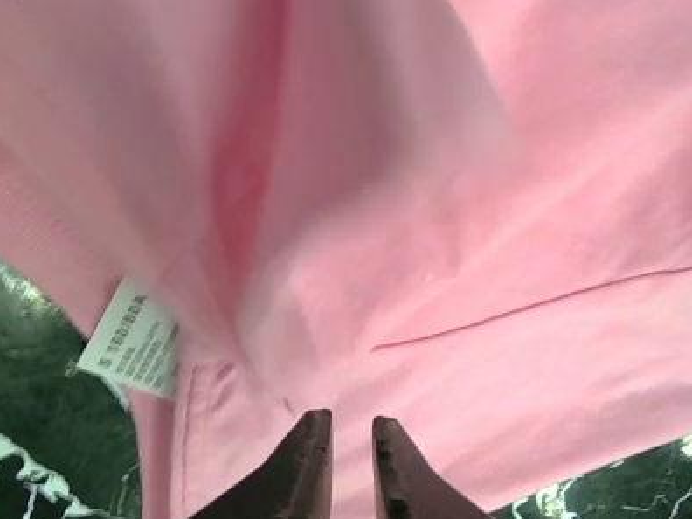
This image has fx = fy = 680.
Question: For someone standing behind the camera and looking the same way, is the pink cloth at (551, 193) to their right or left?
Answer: right

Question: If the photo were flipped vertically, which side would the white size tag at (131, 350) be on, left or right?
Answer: left

